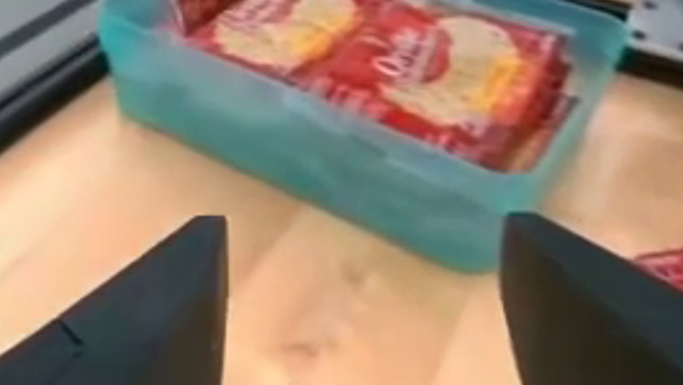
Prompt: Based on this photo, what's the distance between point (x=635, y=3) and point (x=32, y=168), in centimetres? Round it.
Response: Close to 42 centimetres.

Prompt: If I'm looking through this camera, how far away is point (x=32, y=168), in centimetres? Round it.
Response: Approximately 43 centimetres.

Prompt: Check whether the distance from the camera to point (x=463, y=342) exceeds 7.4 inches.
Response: Yes.

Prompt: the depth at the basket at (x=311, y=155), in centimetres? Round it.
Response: Estimated at 41 centimetres.

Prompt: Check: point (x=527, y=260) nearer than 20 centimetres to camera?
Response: Yes.

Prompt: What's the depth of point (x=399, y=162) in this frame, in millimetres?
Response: 380 millimetres from the camera.

